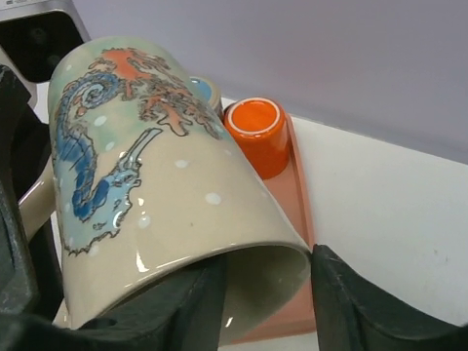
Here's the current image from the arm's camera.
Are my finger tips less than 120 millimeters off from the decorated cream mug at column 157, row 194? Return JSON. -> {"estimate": true}
